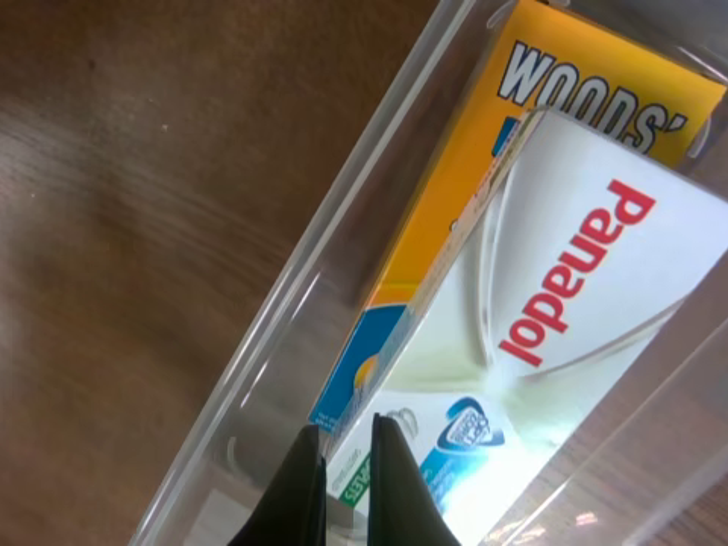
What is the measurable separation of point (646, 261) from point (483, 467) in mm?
68

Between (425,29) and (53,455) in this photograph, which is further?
(53,455)

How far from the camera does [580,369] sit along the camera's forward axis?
126 millimetres

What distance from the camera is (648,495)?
263 millimetres

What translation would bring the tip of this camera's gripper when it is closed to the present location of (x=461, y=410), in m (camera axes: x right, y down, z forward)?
(0.033, 0.002, 0.038)

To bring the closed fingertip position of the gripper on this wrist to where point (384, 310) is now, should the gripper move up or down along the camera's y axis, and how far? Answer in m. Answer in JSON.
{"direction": "up", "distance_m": 0.023}

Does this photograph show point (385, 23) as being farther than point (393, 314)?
Yes

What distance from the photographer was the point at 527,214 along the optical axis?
0.116 m

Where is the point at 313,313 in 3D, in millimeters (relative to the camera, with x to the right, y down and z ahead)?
(-26, 20, 246)

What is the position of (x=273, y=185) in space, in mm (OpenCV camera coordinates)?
(-43, -41, 229)

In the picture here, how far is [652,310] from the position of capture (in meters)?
0.120

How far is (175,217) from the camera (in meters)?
0.237

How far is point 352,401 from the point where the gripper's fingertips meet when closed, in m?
0.061

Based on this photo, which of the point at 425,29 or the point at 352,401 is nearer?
the point at 352,401

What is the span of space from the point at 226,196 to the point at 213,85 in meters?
0.050

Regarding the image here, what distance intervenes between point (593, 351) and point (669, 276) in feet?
0.078

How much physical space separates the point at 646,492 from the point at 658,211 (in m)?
0.211

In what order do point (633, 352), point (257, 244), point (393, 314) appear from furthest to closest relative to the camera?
point (257, 244) → point (393, 314) → point (633, 352)

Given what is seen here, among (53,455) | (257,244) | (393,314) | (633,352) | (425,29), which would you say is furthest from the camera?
(53,455)

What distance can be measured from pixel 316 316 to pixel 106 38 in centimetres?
16.2

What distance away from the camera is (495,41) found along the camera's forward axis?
5.11 inches

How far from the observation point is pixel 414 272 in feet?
0.483

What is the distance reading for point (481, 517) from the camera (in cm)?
14.4

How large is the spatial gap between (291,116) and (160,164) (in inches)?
2.72

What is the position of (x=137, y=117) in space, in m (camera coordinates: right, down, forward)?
(-0.107, -0.073, 0.224)

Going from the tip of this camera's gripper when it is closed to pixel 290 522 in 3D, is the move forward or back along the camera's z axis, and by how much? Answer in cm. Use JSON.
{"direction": "back", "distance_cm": 3.5}

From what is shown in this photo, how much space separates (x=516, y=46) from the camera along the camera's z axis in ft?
0.418
